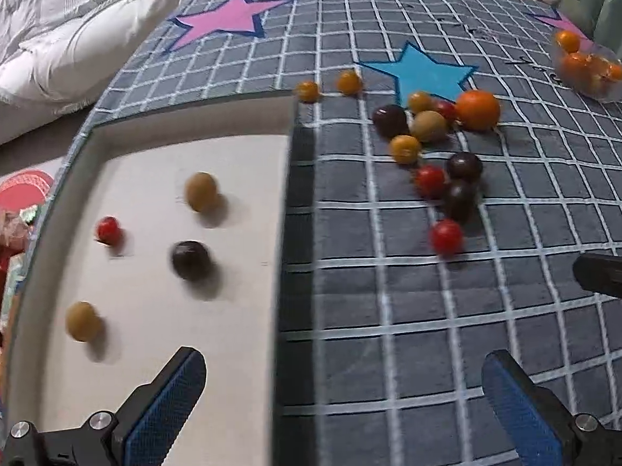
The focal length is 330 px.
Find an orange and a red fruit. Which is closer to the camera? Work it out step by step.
Orange: pixel (477, 106), depth ≈ 23.6 cm
Red fruit: pixel (447, 238), depth ≈ 19.5 cm
Compare the depths: 19.5 < 23.6
Answer: red fruit
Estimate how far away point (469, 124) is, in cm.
24.8
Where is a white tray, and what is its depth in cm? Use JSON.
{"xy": [130, 169], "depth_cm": 24.7}
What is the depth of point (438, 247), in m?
0.199
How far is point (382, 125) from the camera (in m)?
0.243
